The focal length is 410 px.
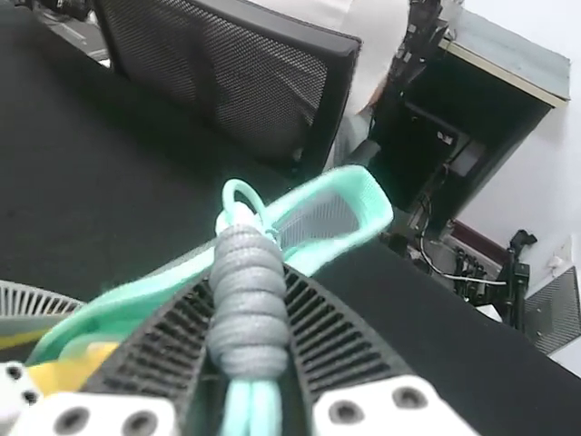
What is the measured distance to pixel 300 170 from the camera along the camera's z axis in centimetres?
66.9

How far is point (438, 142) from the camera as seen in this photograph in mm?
1572

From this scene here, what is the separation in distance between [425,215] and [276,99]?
1428mm

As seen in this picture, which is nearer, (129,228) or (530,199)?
(129,228)

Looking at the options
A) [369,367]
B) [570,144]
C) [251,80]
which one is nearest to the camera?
[369,367]

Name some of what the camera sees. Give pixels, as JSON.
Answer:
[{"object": "mesh office chair", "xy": [228, 82]}]

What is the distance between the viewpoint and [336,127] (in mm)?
592

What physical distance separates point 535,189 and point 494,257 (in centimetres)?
35.4

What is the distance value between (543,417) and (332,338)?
37.3 cm

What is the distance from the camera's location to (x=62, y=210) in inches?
14.40

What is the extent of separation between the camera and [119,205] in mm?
388

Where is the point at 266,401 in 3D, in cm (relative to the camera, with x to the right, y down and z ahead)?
(-0.4, 3.9, 8.6)

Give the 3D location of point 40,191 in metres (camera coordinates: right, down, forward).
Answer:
(-0.221, -0.020, 0.374)

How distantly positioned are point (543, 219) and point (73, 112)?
1.71 m

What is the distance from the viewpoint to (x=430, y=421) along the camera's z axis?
7.1 centimetres

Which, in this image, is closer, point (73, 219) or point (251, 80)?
point (73, 219)

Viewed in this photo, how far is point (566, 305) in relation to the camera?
1193 millimetres

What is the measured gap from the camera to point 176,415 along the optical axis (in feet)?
0.24
